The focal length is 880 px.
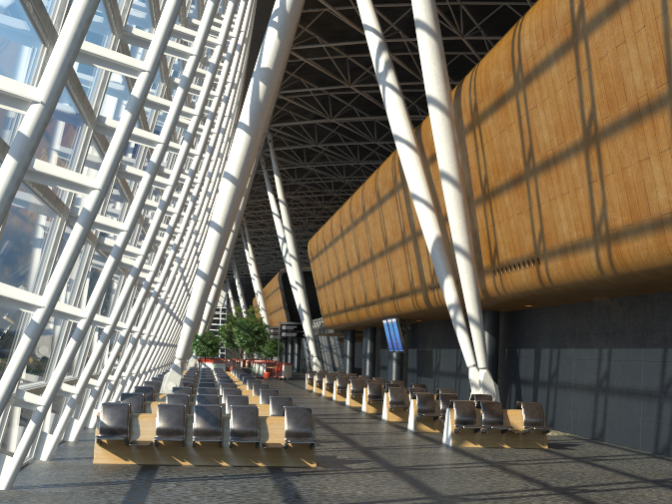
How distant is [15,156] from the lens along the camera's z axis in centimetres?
499

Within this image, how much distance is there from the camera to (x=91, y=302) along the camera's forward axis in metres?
10.2

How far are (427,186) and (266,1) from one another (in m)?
12.2

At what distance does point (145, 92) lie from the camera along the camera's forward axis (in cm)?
787

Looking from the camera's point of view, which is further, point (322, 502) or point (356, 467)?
point (356, 467)

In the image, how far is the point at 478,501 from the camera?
10.2 metres

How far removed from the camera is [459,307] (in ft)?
74.4

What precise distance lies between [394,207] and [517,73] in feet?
37.8

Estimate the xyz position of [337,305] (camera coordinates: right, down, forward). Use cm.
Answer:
(10, 268, 4361)

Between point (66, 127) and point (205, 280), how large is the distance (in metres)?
11.0

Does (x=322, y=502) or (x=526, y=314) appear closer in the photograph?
(x=322, y=502)

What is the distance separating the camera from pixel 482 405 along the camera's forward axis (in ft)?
55.0

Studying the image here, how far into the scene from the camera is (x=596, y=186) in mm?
14895

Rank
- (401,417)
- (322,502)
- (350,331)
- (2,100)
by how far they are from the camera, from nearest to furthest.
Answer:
(2,100)
(322,502)
(401,417)
(350,331)

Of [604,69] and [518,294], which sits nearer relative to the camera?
[604,69]

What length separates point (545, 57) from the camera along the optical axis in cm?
1594

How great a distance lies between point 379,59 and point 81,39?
1993cm

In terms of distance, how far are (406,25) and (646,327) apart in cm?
2948

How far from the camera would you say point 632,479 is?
12.6 m

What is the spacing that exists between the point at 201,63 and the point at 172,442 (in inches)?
460

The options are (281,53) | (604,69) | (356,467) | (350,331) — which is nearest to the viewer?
(356,467)

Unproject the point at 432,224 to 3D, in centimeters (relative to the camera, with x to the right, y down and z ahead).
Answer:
(251, -70, 2321)

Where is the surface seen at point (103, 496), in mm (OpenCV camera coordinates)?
(-2627, 2750, 9628)
